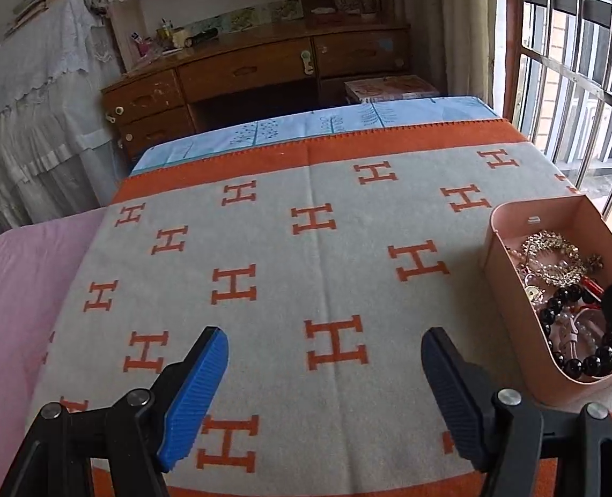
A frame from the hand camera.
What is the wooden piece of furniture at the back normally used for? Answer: Storing things and working at
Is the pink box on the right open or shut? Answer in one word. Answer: Open
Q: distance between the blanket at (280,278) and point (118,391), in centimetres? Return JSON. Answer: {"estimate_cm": 18.9}
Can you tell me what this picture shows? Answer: A two-fingered gripper reaches over a grey cloth patterned with orange H shapes, with a pink box of beaded jewellery on the right and a wooden desk in the background.
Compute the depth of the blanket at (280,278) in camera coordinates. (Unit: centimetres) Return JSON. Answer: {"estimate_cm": 30.5}
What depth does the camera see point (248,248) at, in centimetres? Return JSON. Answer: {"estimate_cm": 34.1}
